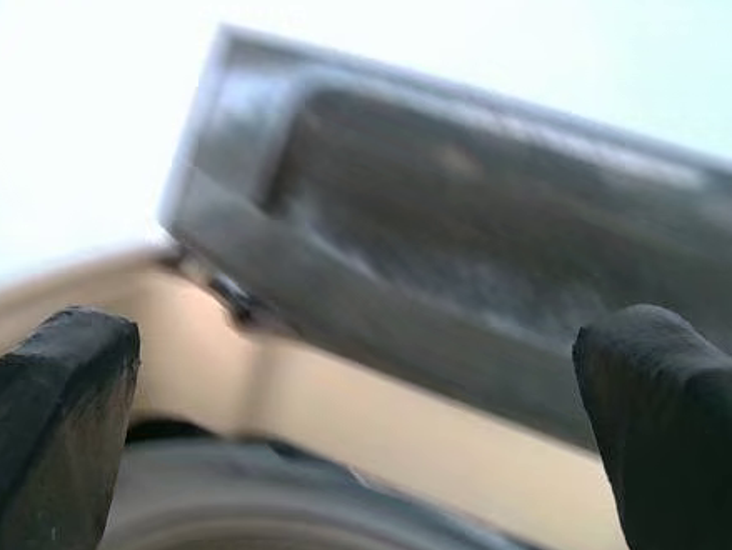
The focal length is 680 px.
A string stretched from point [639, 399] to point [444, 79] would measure 44 cm.
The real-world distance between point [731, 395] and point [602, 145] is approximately 36 cm.
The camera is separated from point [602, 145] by 41 cm.
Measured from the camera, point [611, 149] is 41 cm away.
